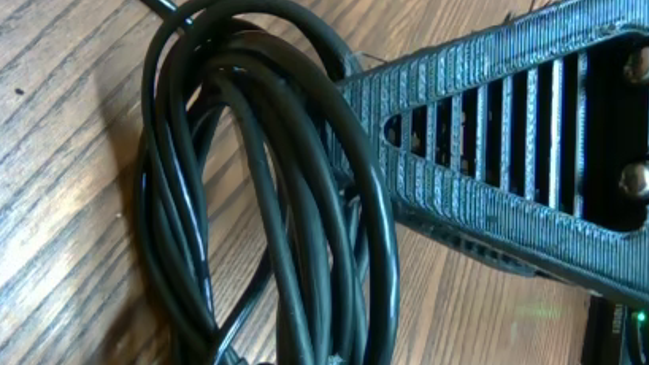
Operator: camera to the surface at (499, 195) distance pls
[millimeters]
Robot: 99 millimeters
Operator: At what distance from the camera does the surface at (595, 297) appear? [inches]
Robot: 17.0 inches
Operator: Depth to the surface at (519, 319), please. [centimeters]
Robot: 33.7 centimeters
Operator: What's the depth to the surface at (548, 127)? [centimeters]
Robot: 10.1 centimeters
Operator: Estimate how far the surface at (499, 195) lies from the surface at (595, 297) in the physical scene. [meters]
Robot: 0.396 meters
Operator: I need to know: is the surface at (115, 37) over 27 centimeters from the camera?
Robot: no
